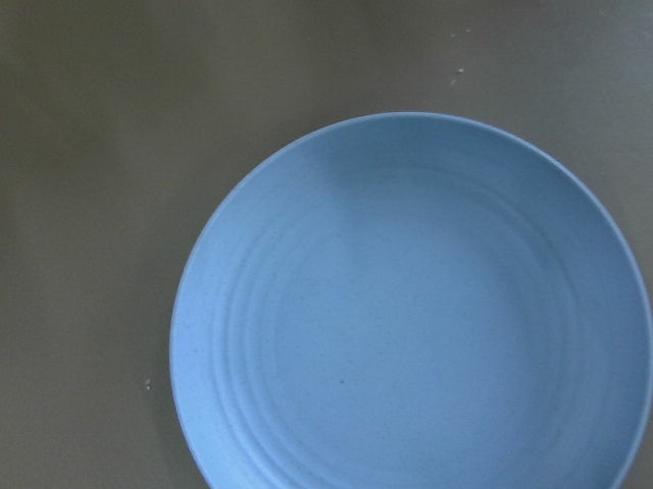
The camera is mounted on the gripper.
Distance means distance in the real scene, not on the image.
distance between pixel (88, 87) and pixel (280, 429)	20.4 centimetres
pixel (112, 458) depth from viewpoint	24.7 centimetres
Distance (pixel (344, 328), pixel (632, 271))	14.3 centimetres
